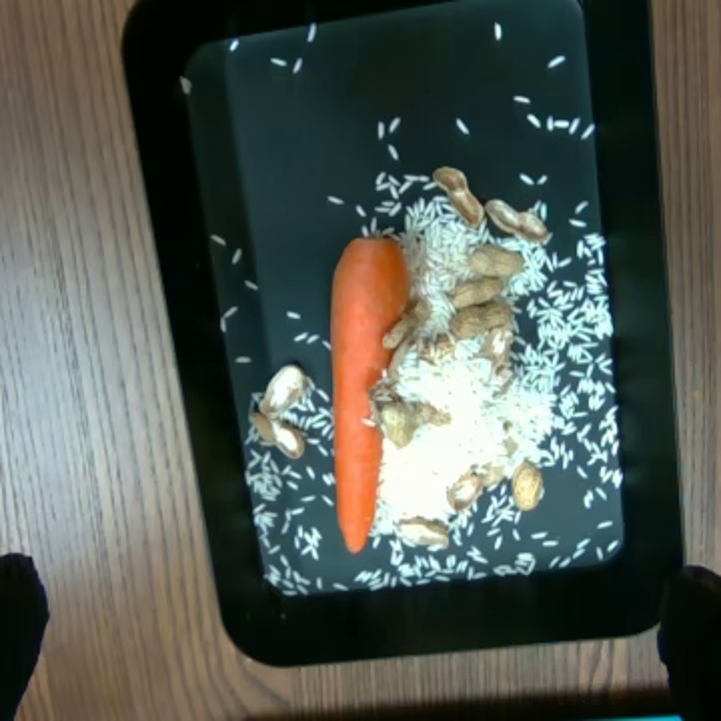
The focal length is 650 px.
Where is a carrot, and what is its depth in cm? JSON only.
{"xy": [373, 277], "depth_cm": 25.5}
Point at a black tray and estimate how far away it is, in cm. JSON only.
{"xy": [589, 601], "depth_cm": 29.5}
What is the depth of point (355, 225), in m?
0.277
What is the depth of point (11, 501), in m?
0.308
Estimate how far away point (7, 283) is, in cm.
29.1
